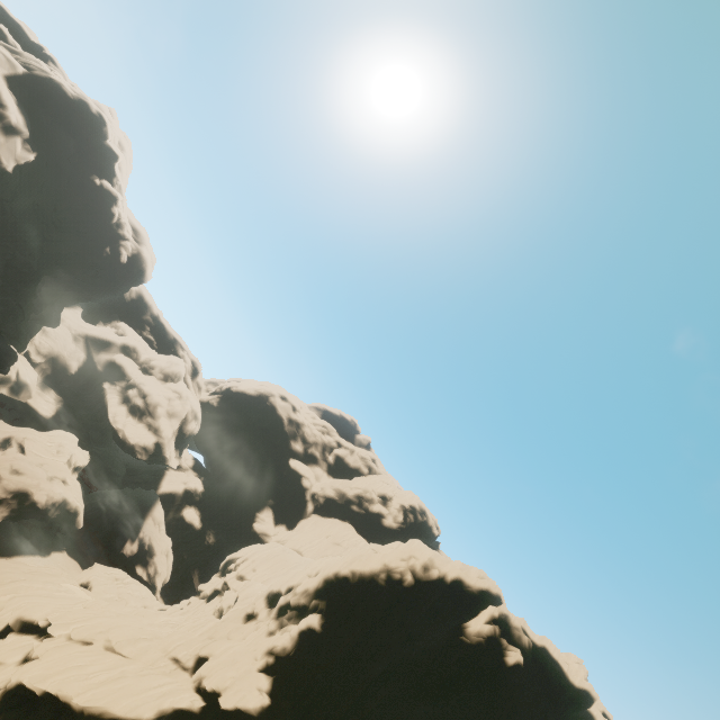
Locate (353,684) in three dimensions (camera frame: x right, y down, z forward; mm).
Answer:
(-477, 25032, 27766)

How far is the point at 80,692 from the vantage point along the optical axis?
71.5ft

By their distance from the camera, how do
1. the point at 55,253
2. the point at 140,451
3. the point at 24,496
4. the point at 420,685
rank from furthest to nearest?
the point at 140,451 > the point at 55,253 > the point at 24,496 > the point at 420,685

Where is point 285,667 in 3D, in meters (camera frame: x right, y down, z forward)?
(-5.75, 23.65, 27.67)

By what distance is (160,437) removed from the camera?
7381 cm

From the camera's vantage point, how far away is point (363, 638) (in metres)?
29.1

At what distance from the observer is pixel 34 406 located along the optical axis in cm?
6469

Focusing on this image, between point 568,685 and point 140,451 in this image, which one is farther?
point 140,451

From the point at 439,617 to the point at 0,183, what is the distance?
67.6 m

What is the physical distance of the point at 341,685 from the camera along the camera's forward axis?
2758 cm

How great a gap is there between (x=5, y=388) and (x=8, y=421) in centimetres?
673

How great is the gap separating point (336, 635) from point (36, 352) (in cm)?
7279

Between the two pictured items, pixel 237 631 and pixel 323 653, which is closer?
pixel 323 653

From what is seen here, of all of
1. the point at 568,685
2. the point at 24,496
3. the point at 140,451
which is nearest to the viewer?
the point at 568,685

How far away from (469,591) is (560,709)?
1283 cm

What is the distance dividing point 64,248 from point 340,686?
66.6 m

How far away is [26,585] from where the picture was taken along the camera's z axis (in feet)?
119

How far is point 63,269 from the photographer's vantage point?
55594 mm

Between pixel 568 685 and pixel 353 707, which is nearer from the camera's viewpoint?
pixel 353 707

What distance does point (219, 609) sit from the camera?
133ft

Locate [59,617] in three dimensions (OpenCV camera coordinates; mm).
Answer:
(-24530, 20953, 29344)

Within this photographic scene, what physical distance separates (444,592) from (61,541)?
186 feet

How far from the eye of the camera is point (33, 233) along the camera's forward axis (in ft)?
164
